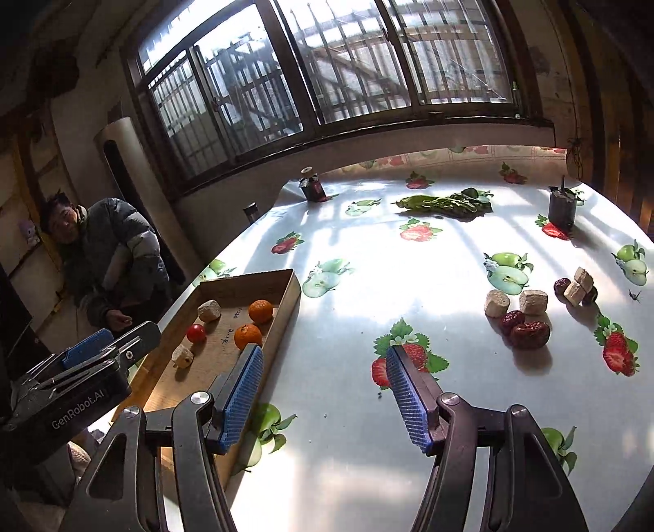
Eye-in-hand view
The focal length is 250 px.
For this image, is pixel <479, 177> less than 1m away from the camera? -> yes
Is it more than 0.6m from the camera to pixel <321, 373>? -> no
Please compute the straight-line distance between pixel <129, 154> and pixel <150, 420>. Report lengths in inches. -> 80.7in
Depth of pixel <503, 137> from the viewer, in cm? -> 84.4cm
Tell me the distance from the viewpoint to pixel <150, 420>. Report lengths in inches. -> 2.4in
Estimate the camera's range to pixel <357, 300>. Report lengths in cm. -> 31.8cm
